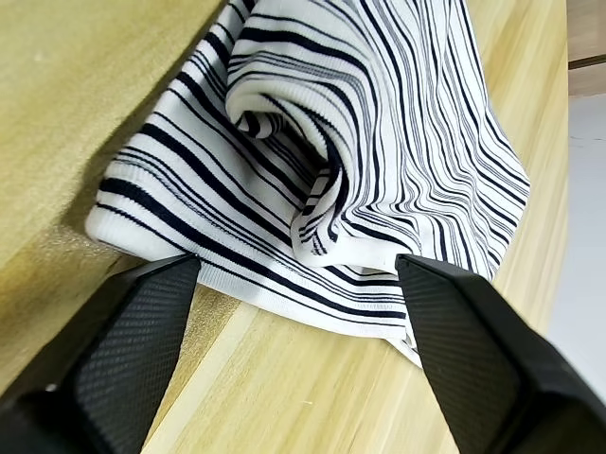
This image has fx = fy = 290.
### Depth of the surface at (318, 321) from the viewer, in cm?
Its depth is about 13.9 centimetres.

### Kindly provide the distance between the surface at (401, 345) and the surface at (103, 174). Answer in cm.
Somewhere around 18.9 centimetres.

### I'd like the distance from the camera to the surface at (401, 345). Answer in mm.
I'd estimate 194 millimetres.

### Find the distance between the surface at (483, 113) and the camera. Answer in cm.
Close to 22.7 centimetres.

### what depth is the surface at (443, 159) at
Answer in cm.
I'd say 19.4 centimetres.

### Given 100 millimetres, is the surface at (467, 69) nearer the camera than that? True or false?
False

